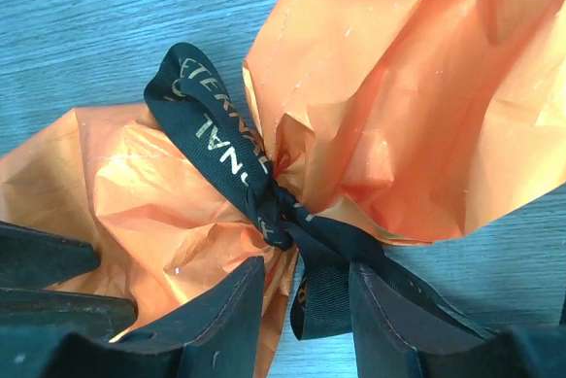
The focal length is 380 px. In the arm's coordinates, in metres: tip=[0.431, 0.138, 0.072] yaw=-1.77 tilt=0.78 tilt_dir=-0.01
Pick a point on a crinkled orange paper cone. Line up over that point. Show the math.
Crinkled orange paper cone: pixel (415, 115)
Where the gripper would land: (305, 271)
Offset right in the picture ≈ 0.040 m
Offset up in the picture ≈ 0.060 m
Picture right, in the arm's axes = (cos(yaw), sin(yaw)) = (cos(-1.77), sin(-1.77)) = (-0.198, -0.980)
Picture up, in the arm's axes = (-sin(yaw), cos(yaw)) = (0.980, -0.198)
Move = offset right × picture right + offset up × picture up = 0.040 × (-0.198, -0.980) + 0.060 × (0.980, -0.198) = (0.051, -0.051) m
Goal = tip + move = (0.431, 0.138) + (0.051, -0.051) = (0.482, 0.087) m
Distance to move = √(0.051² + (-0.051)²) = 0.072 m
Already lined up (within 0.02 m)? 0.072 ≥ 0.02, so no
